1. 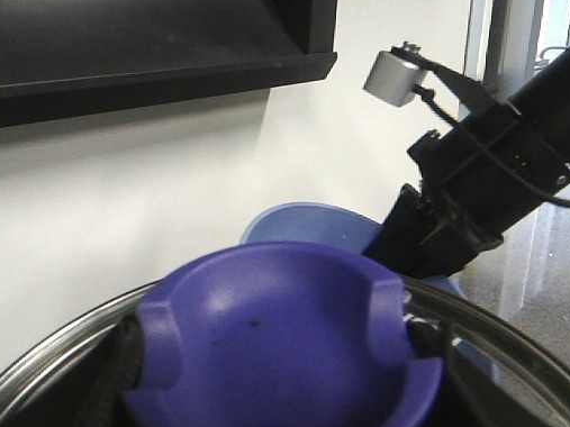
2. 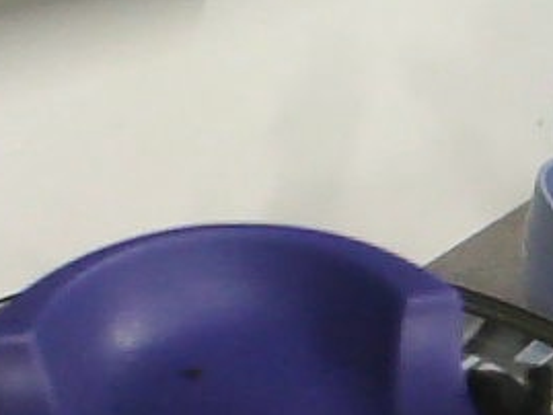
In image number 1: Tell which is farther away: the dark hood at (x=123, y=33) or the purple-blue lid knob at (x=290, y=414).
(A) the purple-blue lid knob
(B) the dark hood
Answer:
B
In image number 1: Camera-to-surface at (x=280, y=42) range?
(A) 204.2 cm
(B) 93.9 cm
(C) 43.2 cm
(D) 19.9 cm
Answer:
C
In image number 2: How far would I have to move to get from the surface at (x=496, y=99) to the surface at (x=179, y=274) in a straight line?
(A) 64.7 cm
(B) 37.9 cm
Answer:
A
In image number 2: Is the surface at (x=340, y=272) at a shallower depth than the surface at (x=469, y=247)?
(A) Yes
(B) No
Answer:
A
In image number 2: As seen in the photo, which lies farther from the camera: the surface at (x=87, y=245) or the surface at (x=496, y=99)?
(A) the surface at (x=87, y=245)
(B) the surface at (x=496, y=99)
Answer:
B
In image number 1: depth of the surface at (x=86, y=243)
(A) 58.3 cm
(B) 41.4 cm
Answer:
B
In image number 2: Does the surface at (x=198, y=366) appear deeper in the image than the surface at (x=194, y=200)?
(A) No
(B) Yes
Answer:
A
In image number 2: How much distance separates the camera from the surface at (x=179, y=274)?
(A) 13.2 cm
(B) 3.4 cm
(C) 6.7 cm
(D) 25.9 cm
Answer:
A
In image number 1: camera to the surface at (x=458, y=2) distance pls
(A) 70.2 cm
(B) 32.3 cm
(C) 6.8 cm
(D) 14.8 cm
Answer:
A
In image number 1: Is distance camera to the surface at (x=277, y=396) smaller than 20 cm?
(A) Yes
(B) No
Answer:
A
